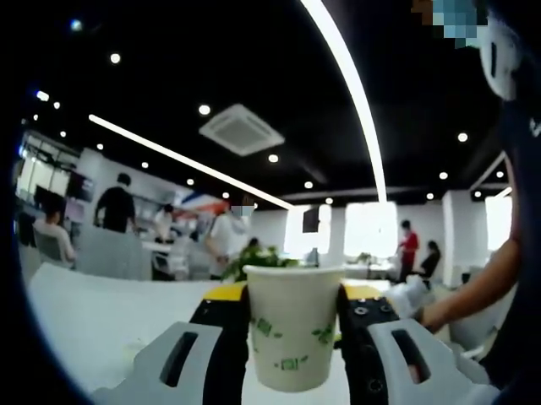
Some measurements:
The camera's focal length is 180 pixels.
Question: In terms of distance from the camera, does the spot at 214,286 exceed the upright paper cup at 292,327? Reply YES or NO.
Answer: YES

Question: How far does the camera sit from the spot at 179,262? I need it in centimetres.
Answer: 220cm

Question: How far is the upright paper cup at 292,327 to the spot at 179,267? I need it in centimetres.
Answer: 274cm

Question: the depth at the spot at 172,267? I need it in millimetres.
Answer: 2072mm

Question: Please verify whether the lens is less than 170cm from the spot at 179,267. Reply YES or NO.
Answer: NO

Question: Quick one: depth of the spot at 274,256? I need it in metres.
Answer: 0.80m

